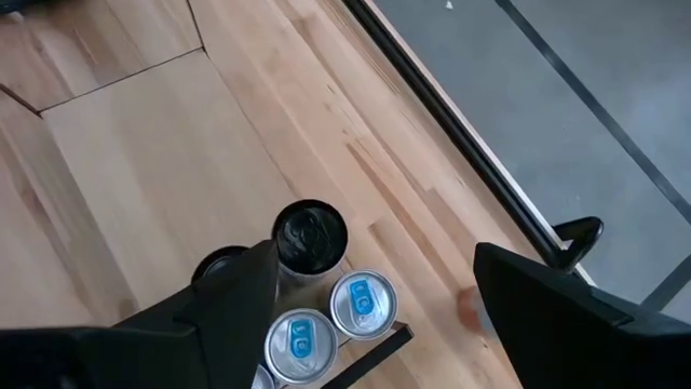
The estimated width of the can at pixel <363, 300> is 51mm.
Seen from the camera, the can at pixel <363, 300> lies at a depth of 262mm.
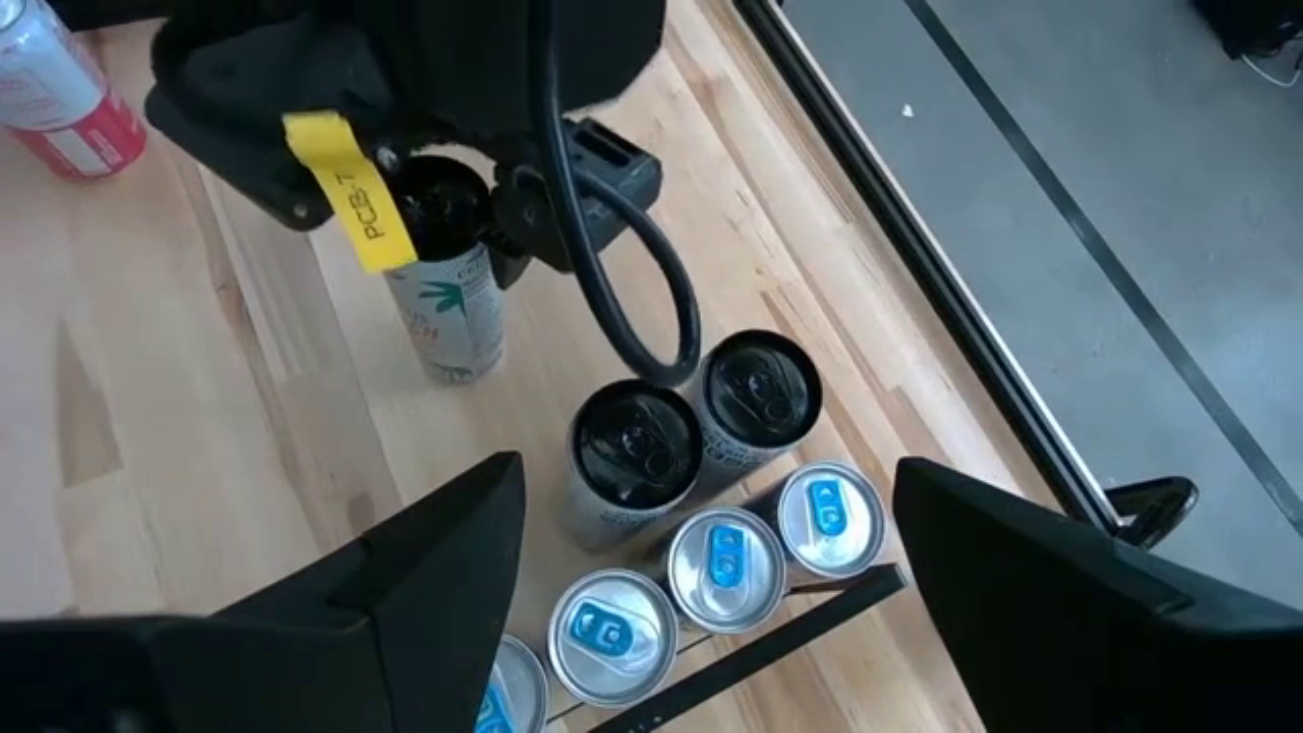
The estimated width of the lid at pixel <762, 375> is 53mm.
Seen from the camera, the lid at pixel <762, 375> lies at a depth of 292mm.
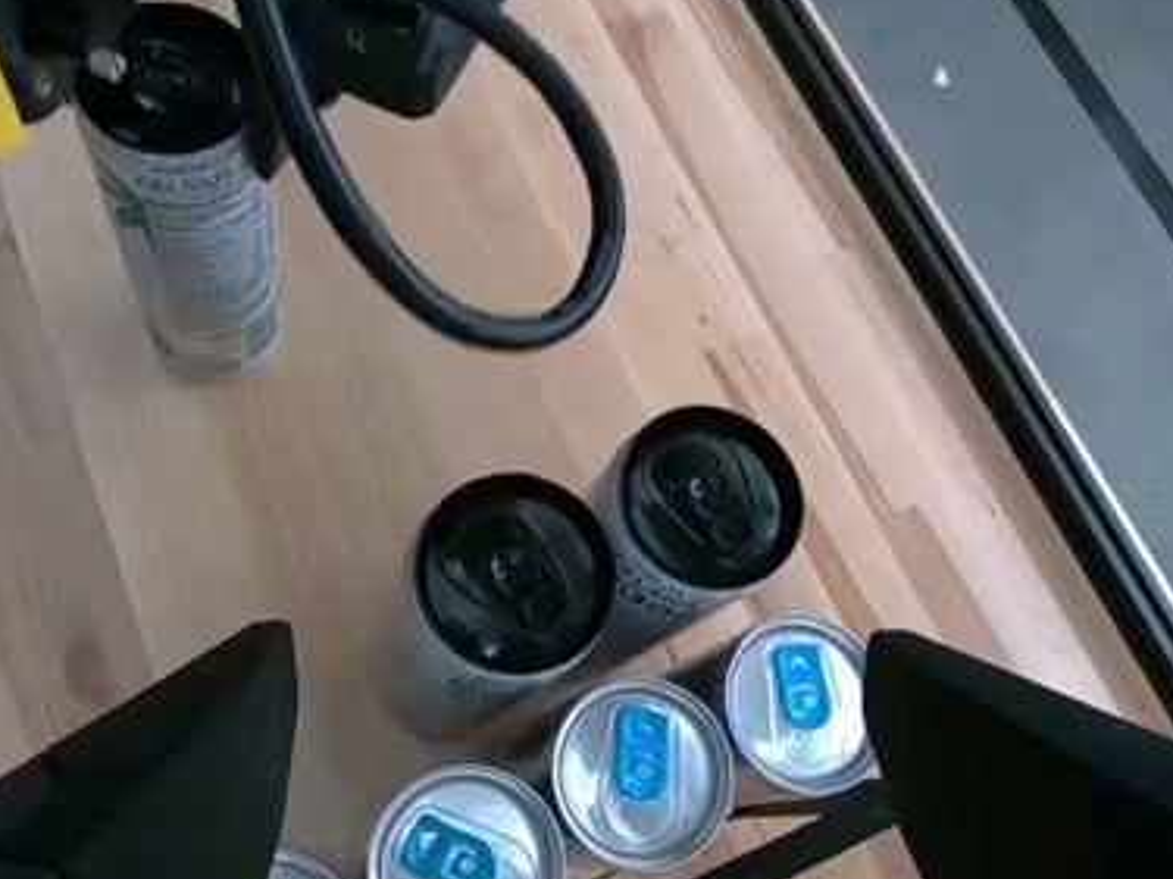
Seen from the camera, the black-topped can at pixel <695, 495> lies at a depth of 286mm.
